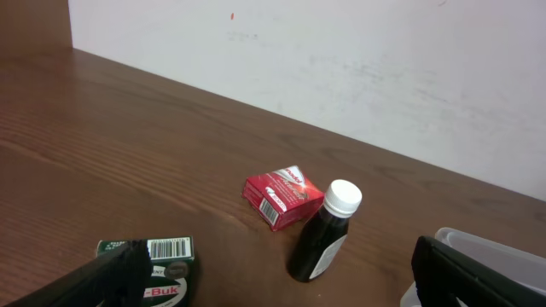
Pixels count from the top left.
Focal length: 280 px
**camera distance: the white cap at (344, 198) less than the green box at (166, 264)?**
No

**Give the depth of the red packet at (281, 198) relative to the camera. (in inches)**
13.0 inches

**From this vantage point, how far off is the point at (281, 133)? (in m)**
0.563 metres

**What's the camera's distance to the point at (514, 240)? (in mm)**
455 millimetres

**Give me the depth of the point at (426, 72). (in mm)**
540 millimetres

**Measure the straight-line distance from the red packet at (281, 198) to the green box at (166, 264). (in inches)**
6.2 inches

